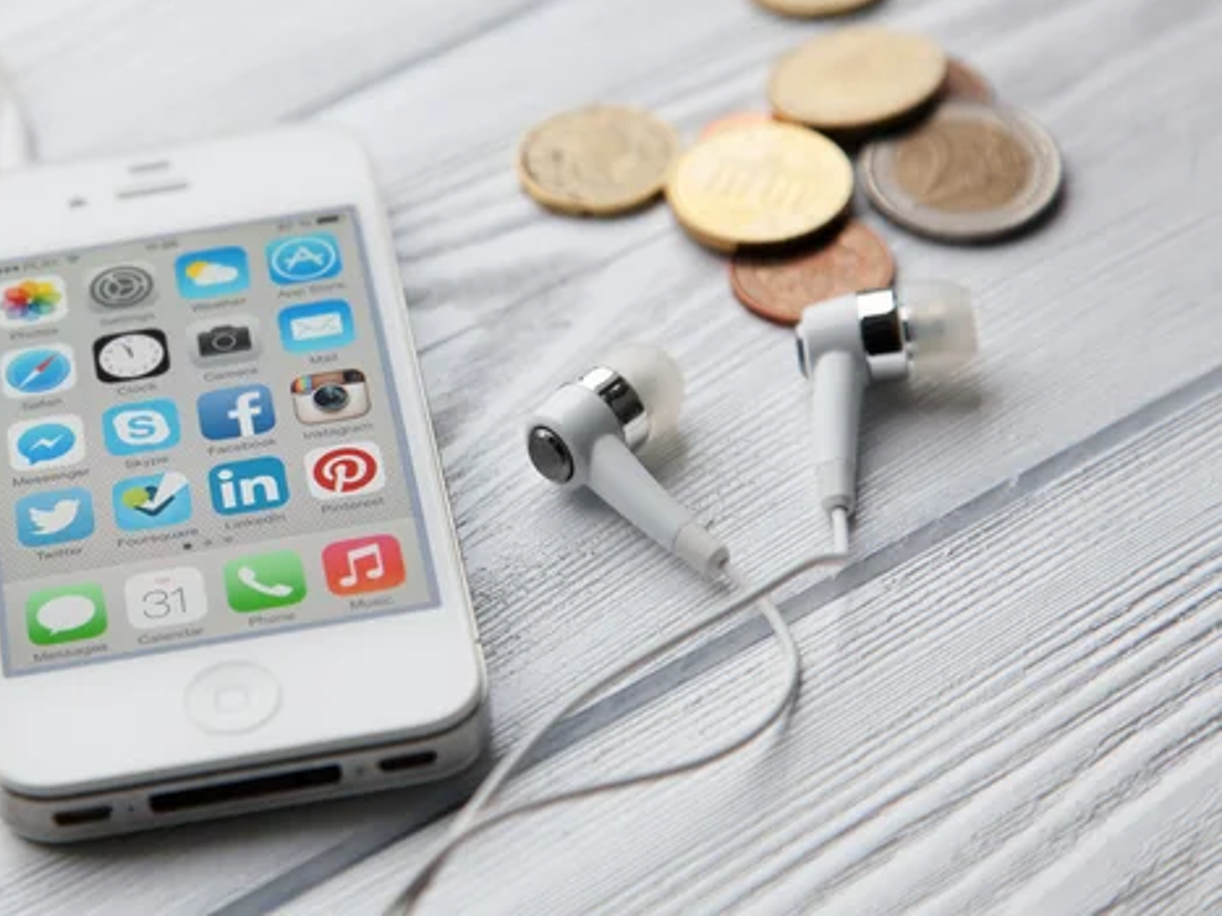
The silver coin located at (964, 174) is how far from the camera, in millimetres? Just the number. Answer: 388
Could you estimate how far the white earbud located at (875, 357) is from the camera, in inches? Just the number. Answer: 14.2
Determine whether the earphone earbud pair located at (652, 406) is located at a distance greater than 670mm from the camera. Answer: No
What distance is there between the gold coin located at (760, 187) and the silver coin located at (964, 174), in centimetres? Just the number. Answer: 2.7
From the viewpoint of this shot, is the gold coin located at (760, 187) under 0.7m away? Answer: Yes
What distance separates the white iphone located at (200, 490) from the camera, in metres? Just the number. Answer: 0.349
